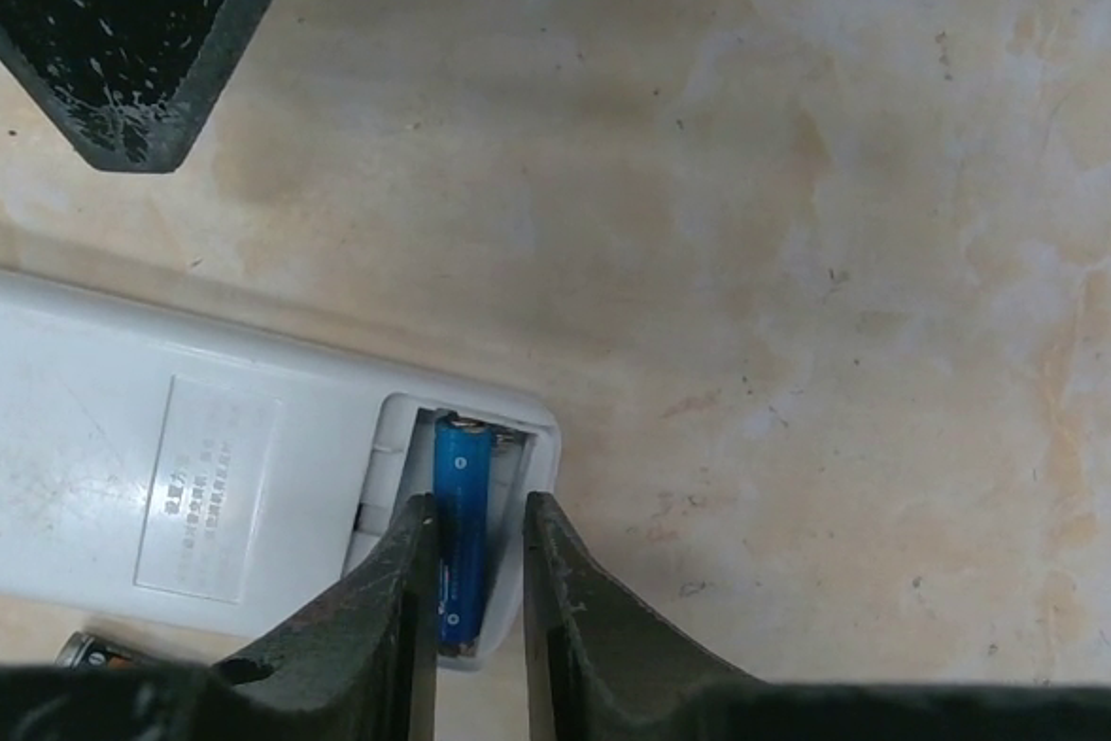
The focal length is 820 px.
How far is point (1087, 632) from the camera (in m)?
0.181
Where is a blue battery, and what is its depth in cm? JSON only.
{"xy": [463, 437], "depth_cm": 14.3}
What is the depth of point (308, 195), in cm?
14.7
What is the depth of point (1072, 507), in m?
0.174
